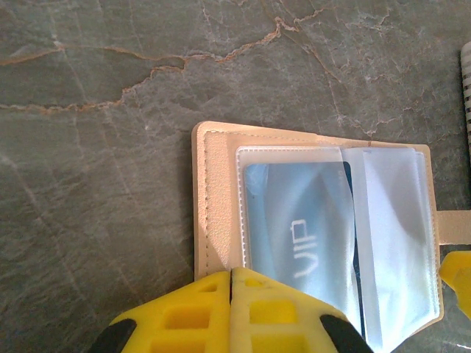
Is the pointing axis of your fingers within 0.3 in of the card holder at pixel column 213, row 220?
No.
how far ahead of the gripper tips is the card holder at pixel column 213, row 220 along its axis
8 mm.
